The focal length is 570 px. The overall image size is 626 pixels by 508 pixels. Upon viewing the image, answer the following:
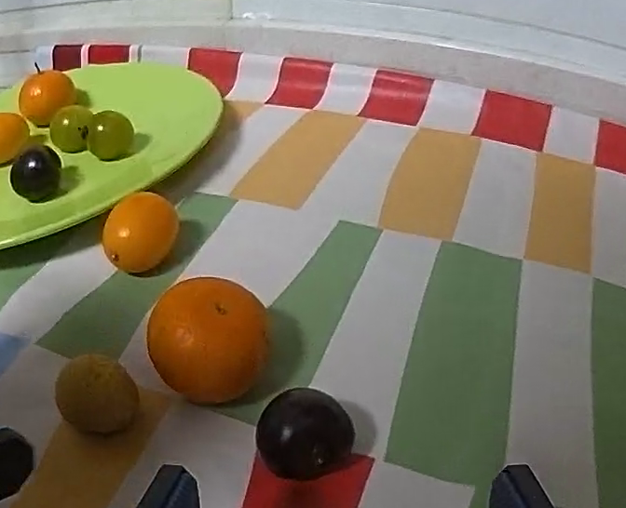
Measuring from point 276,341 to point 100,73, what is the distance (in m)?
0.286

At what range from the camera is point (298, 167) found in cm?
30.0

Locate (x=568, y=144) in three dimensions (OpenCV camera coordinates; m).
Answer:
(0.152, -0.069, 0.318)

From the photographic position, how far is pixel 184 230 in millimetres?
259

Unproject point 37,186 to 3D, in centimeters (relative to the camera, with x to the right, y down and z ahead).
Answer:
(-14.0, -3.7, 26.8)

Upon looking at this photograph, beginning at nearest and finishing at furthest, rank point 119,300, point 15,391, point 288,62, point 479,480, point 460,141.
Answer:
1. point 479,480
2. point 15,391
3. point 119,300
4. point 460,141
5. point 288,62

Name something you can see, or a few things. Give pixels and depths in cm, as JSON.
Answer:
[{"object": "dark plum", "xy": [305, 433], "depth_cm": 15.1}, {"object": "tan round fruit", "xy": [95, 394], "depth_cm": 16.4}, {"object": "green plate", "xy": [169, 117], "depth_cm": 33.1}]

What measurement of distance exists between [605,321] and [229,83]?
0.936ft

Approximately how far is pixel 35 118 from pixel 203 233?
17.7cm

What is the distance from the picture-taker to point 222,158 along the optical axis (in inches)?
12.20

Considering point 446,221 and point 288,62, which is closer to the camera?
point 446,221

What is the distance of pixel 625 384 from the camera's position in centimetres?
18.3

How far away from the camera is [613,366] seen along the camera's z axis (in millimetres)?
189

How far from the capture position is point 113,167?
29.9 cm

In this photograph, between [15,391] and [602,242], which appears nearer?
[15,391]

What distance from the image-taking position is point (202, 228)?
0.259m

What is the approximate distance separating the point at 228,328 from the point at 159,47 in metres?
0.305

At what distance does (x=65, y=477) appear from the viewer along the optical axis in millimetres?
159
